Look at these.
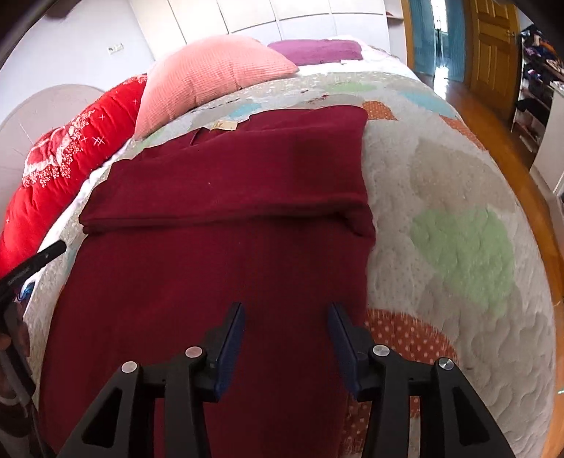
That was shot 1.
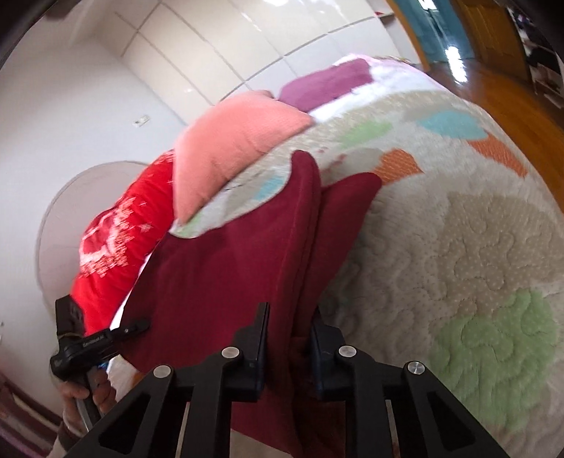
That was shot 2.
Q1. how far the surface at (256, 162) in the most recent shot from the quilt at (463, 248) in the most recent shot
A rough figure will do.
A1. 18 inches

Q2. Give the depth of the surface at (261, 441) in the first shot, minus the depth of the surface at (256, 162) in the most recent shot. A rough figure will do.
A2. -17 inches

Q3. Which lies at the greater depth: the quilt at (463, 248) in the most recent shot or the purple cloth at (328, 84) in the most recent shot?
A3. the purple cloth

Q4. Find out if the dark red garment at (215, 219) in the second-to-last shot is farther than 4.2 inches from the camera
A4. yes

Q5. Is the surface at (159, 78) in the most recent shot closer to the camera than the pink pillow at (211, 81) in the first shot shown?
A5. no

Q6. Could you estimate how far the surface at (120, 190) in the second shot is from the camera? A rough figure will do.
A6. 55 inches

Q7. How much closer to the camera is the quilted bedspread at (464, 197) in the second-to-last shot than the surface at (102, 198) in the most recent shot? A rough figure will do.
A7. 44 inches

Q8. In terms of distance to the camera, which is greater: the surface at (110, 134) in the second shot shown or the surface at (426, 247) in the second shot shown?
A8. the surface at (110, 134) in the second shot shown

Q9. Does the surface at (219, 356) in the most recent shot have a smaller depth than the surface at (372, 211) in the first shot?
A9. yes

